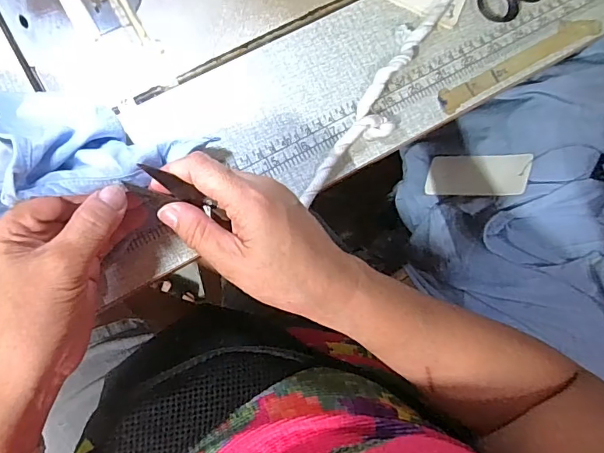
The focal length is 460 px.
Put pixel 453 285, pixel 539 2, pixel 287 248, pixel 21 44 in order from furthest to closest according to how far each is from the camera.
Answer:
pixel 453 285, pixel 539 2, pixel 21 44, pixel 287 248

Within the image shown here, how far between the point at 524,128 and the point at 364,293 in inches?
13.74

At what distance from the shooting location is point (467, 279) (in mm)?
568

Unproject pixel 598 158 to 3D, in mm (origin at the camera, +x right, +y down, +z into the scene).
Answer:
(281, -66, 478)

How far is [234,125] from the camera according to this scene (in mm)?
326

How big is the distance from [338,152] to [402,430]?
0.635 feet

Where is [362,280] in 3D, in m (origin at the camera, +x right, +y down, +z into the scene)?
(0.034, 0.032, 0.279)

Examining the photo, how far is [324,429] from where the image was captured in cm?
30.5

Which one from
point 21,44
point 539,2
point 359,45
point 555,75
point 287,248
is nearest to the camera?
point 287,248

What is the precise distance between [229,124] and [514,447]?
0.280m

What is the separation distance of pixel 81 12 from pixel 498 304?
505 mm

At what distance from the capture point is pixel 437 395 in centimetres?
32.9

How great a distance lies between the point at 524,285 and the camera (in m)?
0.527

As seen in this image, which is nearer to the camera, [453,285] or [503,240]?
[503,240]

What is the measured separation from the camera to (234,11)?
0.336 meters

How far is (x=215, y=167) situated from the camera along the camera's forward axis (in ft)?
0.809

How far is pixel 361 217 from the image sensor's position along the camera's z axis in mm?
1070

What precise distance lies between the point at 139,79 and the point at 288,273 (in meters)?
0.180

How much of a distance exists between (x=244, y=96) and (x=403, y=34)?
130mm

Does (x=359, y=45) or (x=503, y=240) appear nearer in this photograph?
(x=359, y=45)

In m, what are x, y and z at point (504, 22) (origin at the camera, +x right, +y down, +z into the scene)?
(0.156, -0.159, 0.380)

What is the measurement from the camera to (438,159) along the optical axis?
597mm

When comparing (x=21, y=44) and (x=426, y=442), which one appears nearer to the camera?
(x=426, y=442)
